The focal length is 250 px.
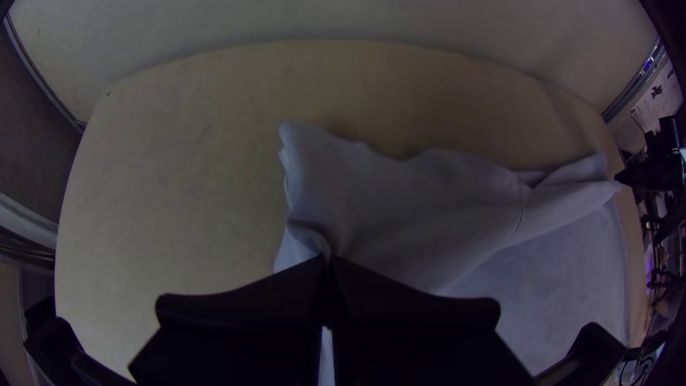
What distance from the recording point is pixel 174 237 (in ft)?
0.578

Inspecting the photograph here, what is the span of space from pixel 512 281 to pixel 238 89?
33.5cm

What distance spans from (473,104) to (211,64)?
339 millimetres

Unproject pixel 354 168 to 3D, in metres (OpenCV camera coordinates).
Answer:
(0.021, -0.022, 0.196)

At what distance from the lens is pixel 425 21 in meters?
0.267

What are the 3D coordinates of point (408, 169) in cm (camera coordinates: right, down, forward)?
(6.9, -2.2, 20.2)

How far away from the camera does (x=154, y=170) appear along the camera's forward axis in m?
0.199

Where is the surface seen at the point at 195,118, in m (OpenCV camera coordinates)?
(-0.138, -0.082, 0.223)

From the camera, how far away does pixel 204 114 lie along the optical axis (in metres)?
0.226

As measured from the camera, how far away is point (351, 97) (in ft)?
0.796

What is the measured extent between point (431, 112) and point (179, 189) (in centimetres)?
26.6

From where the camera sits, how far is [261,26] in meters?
0.264

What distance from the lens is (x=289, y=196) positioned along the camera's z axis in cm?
19.0

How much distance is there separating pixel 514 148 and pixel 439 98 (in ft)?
0.386

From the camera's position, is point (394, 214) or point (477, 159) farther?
point (477, 159)

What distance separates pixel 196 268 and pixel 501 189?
28.1 centimetres

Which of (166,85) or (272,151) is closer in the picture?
(272,151)

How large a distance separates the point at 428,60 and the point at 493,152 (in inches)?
6.43

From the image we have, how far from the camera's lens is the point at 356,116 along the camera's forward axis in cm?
23.3

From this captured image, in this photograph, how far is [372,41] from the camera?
0.978 feet
